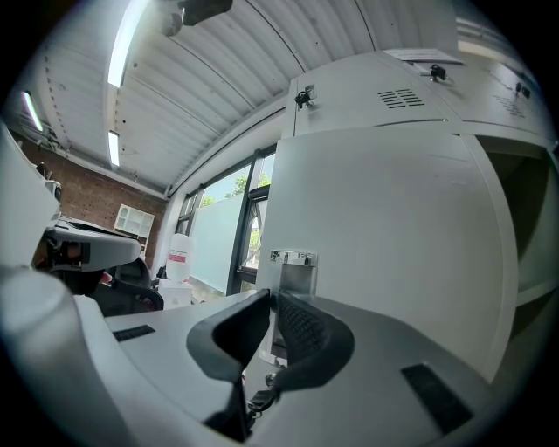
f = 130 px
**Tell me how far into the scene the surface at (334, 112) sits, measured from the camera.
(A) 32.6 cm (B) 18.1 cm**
B

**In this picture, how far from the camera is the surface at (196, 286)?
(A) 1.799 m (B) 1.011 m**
A

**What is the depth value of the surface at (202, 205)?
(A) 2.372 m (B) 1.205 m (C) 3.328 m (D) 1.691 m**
A

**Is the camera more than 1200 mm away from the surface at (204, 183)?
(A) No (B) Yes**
B

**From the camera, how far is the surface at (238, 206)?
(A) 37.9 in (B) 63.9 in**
B

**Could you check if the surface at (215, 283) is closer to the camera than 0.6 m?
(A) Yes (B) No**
B

